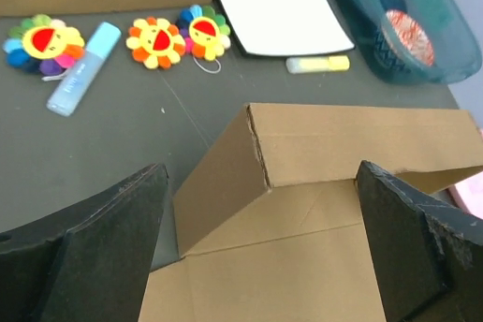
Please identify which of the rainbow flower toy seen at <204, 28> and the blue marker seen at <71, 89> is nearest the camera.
Pretty sure it's the blue marker.

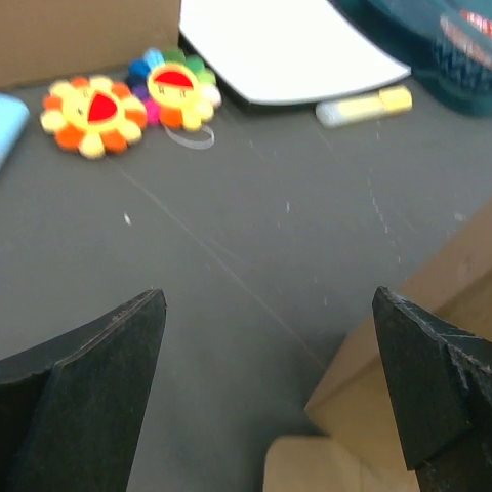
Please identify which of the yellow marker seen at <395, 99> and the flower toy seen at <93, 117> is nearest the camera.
Pretty sure it's the flower toy.

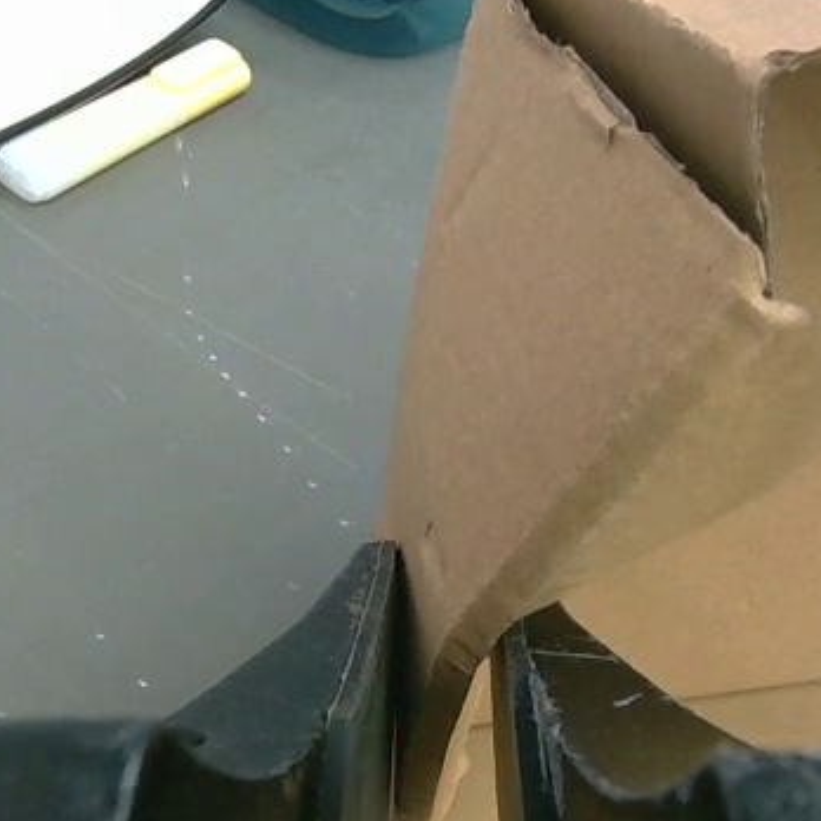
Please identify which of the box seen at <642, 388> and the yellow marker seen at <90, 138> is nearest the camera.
Pretty sure it's the box.

